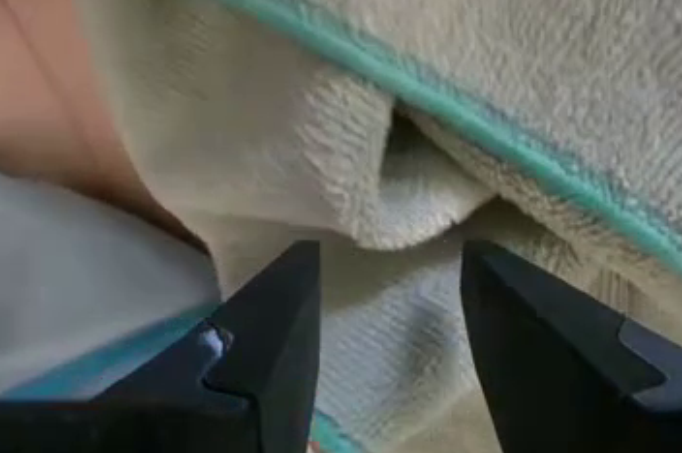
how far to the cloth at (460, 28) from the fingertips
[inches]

About 1.7 inches.

